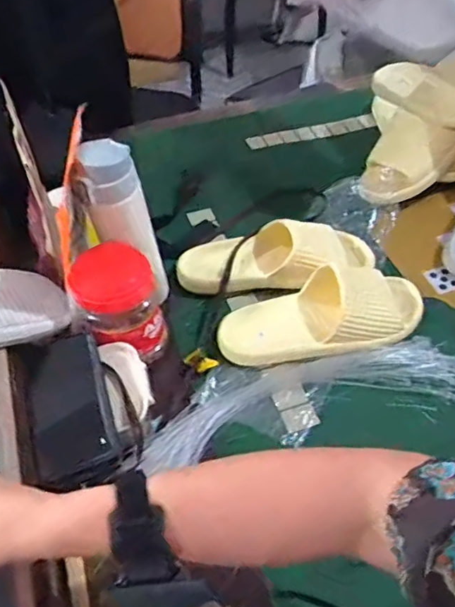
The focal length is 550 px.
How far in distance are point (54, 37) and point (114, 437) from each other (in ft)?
2.290

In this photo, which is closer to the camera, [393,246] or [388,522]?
[388,522]

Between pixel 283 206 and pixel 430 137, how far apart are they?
244 millimetres

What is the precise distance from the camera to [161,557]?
1.174 feet

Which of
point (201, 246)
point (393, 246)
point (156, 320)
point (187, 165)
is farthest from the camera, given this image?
point (393, 246)

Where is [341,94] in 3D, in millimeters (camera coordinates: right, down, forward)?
(245, -446, 1203)

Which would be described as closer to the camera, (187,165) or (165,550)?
(165,550)

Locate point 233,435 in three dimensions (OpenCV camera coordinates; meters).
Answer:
(0.006, 0.144, 0.594)

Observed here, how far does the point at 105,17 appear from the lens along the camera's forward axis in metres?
0.955

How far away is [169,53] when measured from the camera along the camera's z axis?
1.501m

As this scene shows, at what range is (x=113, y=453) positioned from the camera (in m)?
0.509

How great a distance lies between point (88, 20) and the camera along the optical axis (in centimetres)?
94.0

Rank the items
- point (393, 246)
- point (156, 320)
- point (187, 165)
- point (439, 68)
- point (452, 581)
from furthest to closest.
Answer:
point (393, 246) > point (187, 165) > point (439, 68) > point (156, 320) > point (452, 581)

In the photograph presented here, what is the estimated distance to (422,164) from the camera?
0.906 metres

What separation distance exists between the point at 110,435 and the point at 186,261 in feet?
0.966

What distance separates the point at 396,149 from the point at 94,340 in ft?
2.086

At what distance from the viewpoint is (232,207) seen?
968 mm

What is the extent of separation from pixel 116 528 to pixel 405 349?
0.430 m

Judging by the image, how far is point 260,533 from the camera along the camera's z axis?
35.9cm

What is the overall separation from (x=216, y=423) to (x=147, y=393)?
0.280 feet

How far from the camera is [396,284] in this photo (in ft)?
2.337

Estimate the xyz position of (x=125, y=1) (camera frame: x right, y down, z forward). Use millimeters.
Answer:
(-252, -754, 1441)

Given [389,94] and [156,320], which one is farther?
[389,94]
